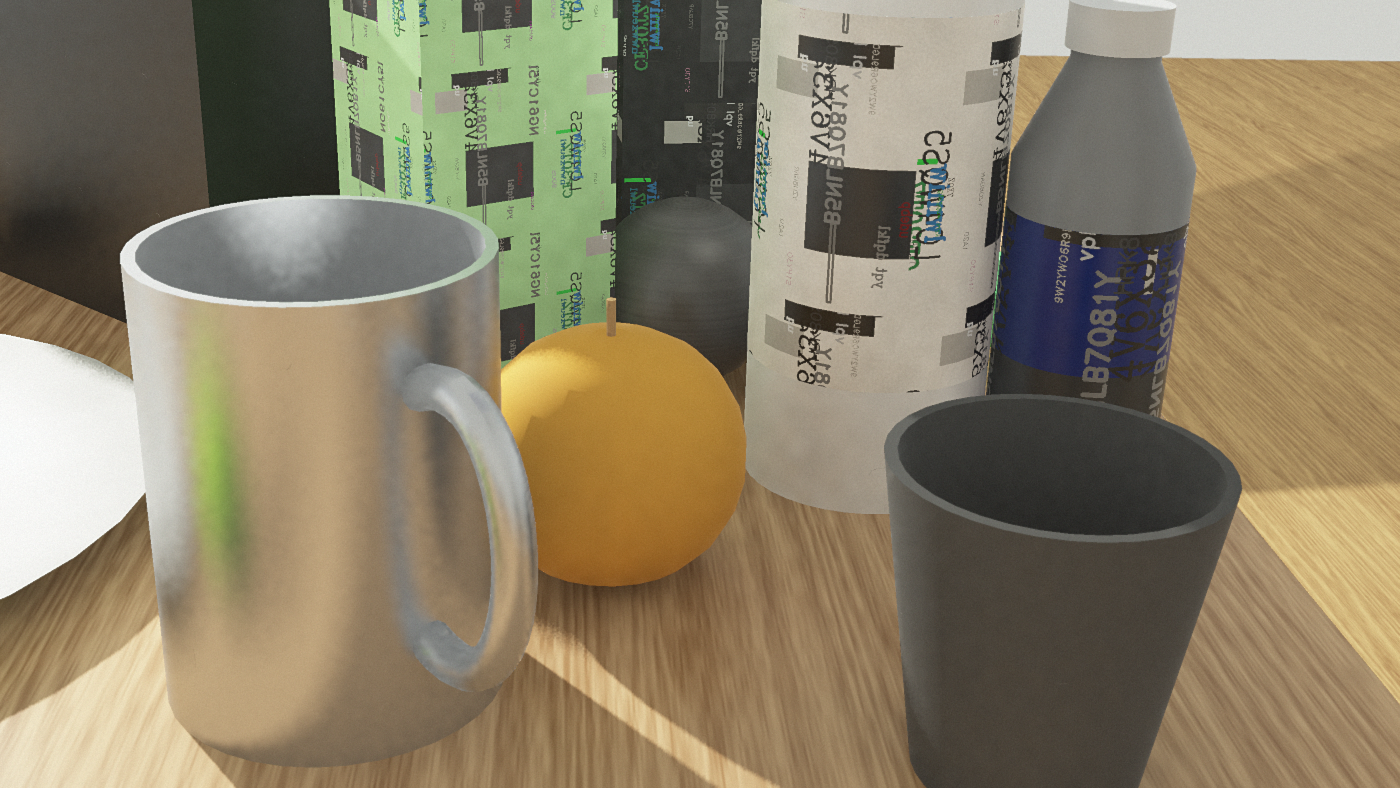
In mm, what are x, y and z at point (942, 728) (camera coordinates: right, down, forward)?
(53, 73, 365)

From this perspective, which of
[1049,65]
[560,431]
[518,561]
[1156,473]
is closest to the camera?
[518,561]

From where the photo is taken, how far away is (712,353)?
571mm

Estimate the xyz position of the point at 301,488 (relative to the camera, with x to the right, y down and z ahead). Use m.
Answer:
(-0.085, 0.020, 0.353)

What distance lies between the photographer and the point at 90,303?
0.66m

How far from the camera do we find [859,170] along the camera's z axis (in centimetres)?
46.8

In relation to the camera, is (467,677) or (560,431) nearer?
(467,677)

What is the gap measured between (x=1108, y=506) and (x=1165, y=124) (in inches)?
5.38

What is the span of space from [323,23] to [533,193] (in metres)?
0.13

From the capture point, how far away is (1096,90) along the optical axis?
18.61 inches

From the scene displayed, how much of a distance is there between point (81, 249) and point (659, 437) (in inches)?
12.85

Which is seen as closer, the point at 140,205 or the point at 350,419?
the point at 350,419

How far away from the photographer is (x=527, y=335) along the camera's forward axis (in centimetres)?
54.8

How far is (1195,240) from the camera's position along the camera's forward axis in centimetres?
338.2

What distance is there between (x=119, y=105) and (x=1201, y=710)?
0.42m

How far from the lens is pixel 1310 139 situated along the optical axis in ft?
13.89

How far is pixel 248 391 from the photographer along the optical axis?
345 mm
